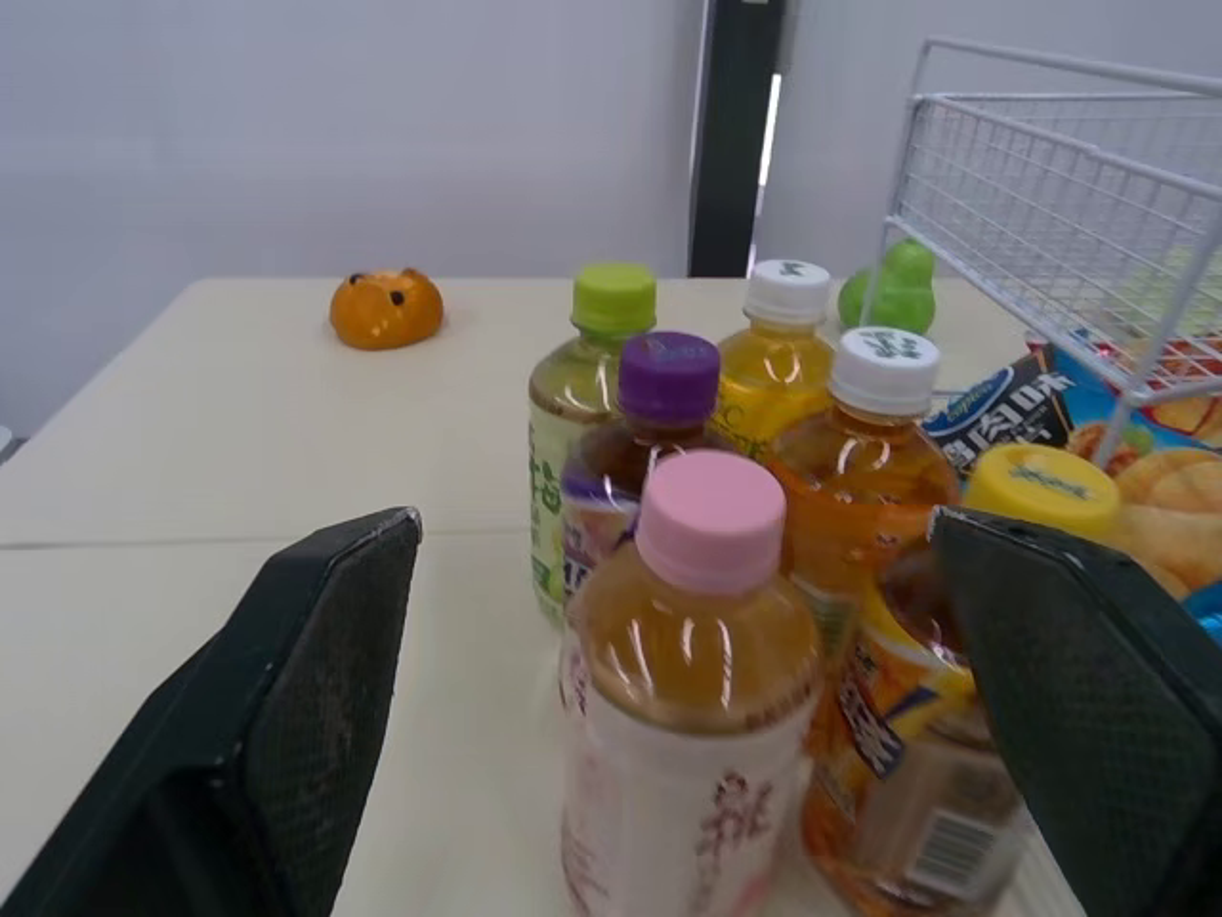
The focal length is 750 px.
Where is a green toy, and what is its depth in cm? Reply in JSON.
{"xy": [905, 306], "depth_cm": 57.1}
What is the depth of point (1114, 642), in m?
0.067
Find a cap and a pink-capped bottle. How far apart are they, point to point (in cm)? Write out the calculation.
Cap: pixel (711, 524), depth ~ 15.4 cm
Pink-capped bottle: pixel (697, 660), depth ~ 16.4 cm
Gap in the image plane ~ 3.0 cm
Depth gap = 16.4 - 15.4 = 1.0 cm
Distance = sqrt(gap in the image plane**2 + depth gap**2) = sqrt(3.0**2 + 1.0**2) = 3.2 cm
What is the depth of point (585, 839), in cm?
20.4
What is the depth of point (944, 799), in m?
0.195
